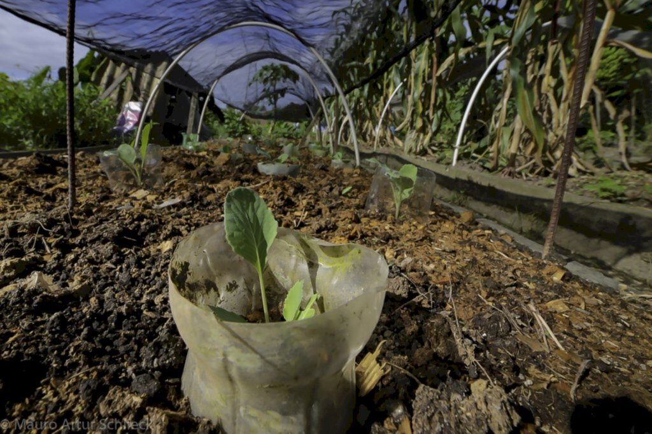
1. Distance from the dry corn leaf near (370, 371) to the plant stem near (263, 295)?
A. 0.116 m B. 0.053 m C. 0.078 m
C. 0.078 m
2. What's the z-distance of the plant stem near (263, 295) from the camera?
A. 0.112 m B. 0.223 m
B. 0.223 m
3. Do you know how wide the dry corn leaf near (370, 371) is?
0.016 m
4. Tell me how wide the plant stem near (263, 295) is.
0.003 m
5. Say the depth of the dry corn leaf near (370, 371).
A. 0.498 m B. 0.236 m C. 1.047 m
B. 0.236 m
